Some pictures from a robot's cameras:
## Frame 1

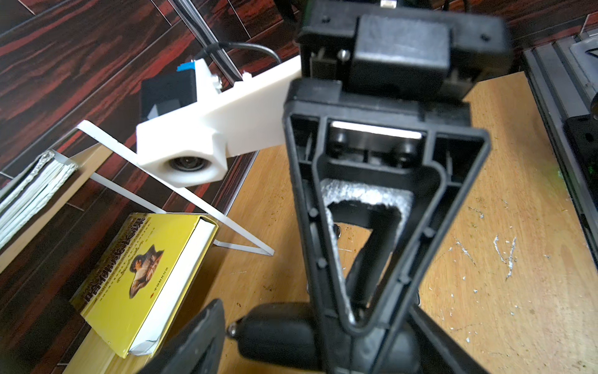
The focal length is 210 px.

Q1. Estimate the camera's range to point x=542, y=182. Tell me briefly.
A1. The camera is 30.8 cm from point x=542, y=182.

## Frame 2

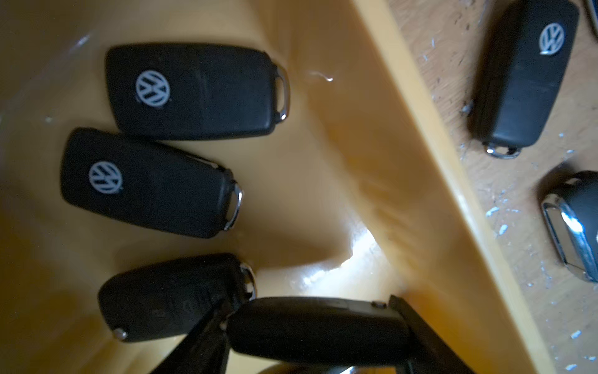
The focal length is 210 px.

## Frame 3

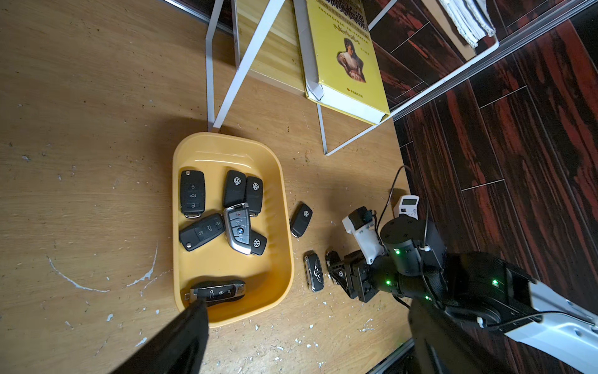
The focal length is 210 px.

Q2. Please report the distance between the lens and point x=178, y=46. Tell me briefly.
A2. It's roughly 39.4 cm from the lens.

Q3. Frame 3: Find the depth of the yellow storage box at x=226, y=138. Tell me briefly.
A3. Depth: 33.3 cm.

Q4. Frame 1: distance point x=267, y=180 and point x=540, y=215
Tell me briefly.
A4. My estimate is 54.9 cm.

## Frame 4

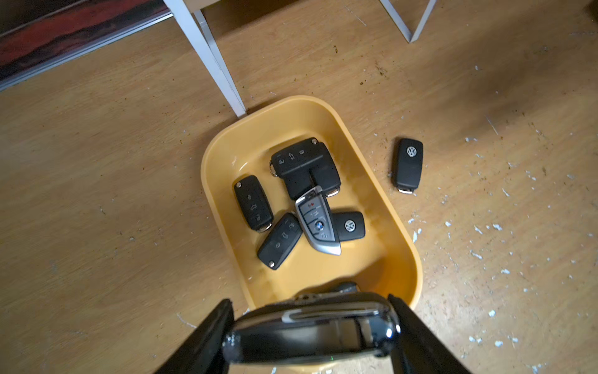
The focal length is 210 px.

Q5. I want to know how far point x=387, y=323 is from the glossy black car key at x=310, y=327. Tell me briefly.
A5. Straight line: 2.4 cm.

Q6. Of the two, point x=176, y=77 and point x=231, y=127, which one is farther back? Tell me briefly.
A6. Point x=176, y=77 is the farther one.

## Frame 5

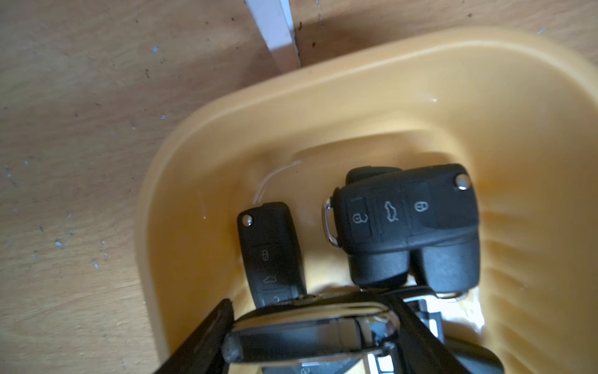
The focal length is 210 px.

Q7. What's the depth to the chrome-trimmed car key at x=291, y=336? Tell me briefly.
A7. Roughly 6.6 cm.

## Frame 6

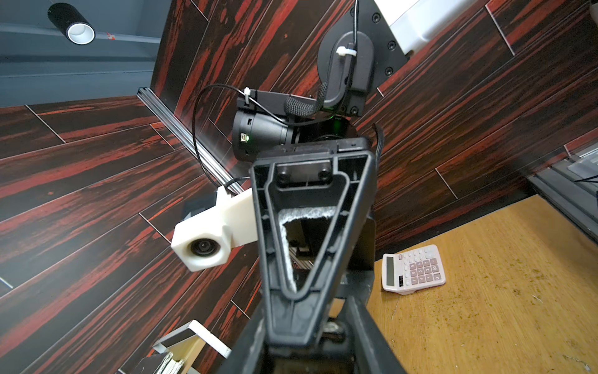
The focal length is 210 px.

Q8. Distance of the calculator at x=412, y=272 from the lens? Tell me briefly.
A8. 51.7 cm.

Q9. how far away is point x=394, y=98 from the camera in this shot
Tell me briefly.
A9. Approximately 48.9 cm.

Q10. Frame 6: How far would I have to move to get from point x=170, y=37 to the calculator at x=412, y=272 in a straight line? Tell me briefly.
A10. Roughly 90.0 cm in a straight line.

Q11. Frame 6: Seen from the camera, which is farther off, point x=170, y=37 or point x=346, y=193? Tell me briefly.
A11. Point x=170, y=37 is farther.

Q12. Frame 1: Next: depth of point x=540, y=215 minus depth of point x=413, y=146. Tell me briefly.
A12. I'd say 22.0 cm.

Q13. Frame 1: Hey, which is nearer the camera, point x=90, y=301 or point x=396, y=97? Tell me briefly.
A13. That's point x=396, y=97.

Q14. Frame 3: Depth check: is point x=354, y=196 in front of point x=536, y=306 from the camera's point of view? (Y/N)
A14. N

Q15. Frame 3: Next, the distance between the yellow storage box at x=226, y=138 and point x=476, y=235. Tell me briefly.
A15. About 78.0 cm, straight-line.

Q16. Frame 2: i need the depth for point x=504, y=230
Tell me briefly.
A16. The camera is 13.5 cm from point x=504, y=230.

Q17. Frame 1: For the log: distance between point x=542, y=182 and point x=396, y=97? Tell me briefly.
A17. That's roughly 39.6 cm.

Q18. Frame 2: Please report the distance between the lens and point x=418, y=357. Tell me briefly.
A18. Estimated at 6.1 cm.

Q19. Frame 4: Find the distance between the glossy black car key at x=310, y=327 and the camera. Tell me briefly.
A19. I'd estimate 6.7 cm.

